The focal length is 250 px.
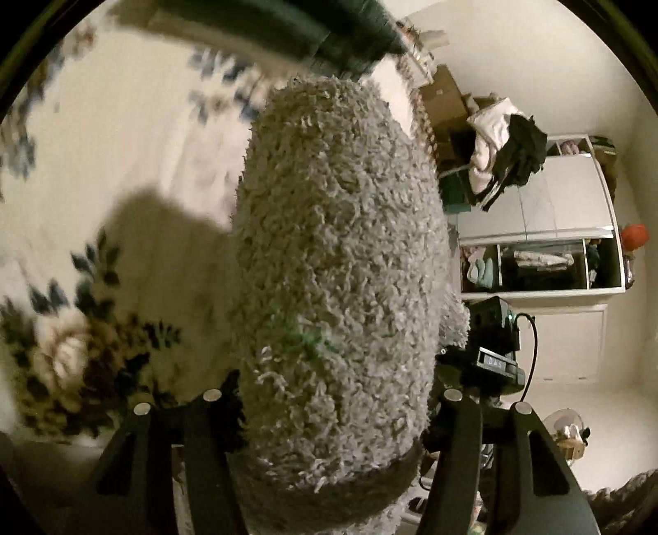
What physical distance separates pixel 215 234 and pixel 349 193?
0.633 ft

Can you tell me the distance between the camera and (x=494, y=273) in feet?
7.480

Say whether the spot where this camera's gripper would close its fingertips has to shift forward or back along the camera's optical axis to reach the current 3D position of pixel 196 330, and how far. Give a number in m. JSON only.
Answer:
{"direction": "forward", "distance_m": 0.070}

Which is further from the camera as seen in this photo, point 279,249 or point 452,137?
point 452,137

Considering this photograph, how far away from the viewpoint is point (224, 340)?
0.721ft

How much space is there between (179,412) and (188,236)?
170mm

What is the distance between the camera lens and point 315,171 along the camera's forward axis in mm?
61

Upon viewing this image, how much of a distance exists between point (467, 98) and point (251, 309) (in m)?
2.674

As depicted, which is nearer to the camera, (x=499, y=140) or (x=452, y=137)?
(x=499, y=140)

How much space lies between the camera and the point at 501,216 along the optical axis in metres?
2.250

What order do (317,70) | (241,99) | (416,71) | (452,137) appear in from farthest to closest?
1. (452,137)
2. (416,71)
3. (317,70)
4. (241,99)

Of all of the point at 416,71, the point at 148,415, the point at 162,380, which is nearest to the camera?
the point at 148,415

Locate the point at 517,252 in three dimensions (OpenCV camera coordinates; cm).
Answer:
(194.5, -28.9, 208.4)

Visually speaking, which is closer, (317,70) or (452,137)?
(317,70)

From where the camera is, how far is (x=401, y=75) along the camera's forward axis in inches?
23.83

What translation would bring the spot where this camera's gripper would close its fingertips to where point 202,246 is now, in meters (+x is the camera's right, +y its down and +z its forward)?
(-0.116, -0.065, 0.076)

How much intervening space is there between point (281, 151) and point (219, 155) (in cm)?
19.6

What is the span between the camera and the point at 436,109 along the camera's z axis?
1518 millimetres

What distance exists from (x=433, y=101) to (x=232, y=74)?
6.207 ft

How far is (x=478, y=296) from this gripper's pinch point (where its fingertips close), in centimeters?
275.0

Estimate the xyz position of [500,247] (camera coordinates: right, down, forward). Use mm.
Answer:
(1835, -353, 2254)

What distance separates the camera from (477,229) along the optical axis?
244.3 centimetres

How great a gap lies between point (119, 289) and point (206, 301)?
83 millimetres

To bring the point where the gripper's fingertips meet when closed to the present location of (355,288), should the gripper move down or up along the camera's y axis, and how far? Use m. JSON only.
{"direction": "up", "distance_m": 0.033}

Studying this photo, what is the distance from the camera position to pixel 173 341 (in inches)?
7.22

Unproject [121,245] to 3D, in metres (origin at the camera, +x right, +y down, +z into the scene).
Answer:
(-0.169, -0.028, 0.151)

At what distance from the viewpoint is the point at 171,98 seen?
0.164 m
